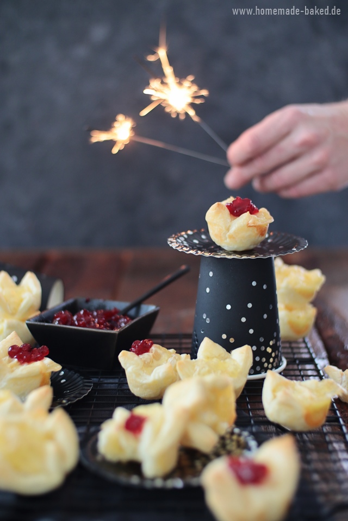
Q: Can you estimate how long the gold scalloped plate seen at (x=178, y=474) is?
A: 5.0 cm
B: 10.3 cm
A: B
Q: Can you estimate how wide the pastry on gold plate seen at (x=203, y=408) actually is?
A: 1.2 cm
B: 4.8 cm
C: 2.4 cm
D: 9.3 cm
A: B
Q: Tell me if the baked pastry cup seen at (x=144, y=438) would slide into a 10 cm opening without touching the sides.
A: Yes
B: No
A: A
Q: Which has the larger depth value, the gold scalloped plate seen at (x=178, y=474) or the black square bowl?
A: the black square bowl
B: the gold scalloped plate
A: A
